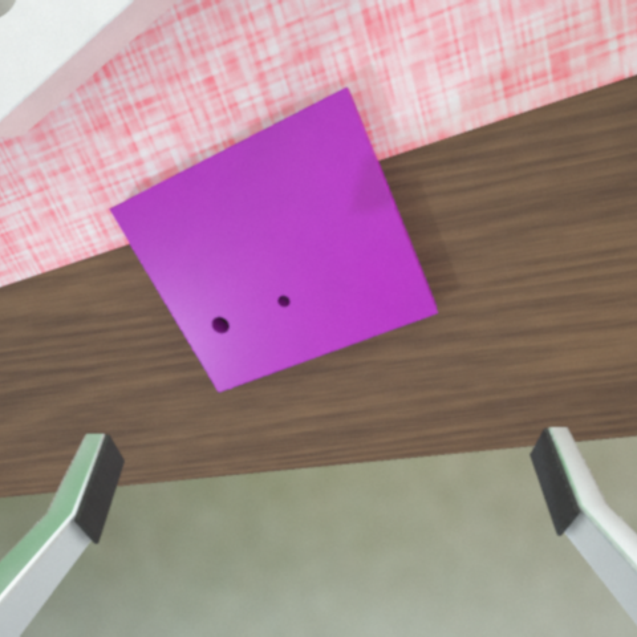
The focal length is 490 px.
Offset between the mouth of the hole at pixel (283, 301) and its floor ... 0.6cm
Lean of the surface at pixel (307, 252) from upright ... 90 deg
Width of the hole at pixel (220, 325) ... 0.7cm
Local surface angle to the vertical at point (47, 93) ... 0 deg
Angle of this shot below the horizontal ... 66 deg
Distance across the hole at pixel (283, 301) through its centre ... 0.5cm
